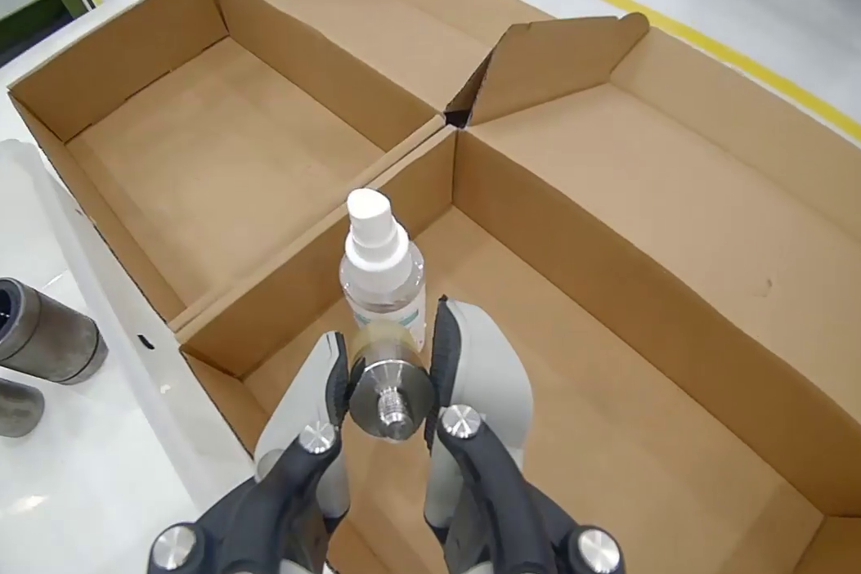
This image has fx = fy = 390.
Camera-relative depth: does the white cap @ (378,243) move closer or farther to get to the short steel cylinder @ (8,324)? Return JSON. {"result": "farther"}
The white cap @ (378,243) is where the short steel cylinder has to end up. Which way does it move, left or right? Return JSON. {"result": "right"}
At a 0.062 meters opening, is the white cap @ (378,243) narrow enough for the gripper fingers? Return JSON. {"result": true}
